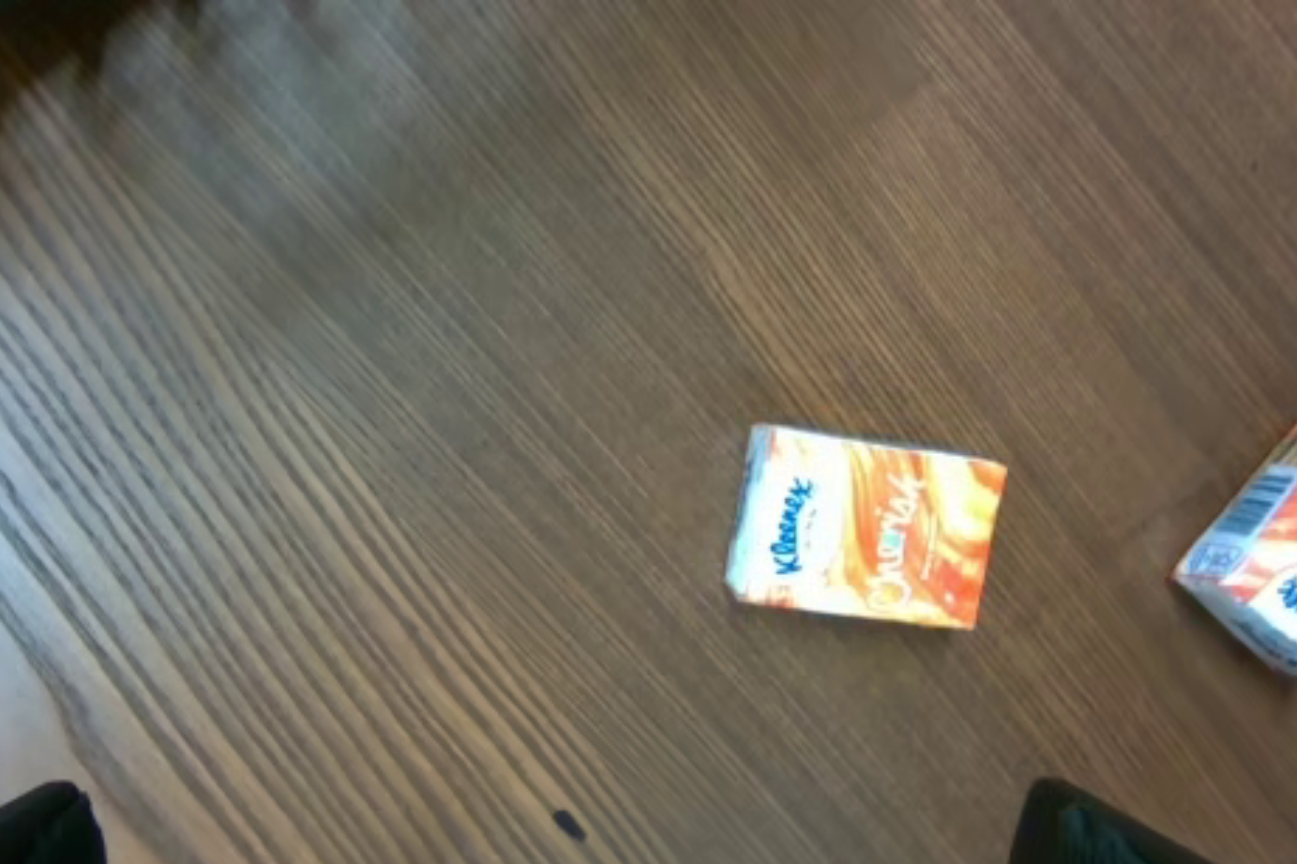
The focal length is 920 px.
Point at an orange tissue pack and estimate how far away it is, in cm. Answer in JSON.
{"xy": [867, 516], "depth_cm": 26.3}
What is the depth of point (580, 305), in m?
0.28
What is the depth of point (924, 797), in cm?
30.1
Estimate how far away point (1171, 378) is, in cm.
30.0
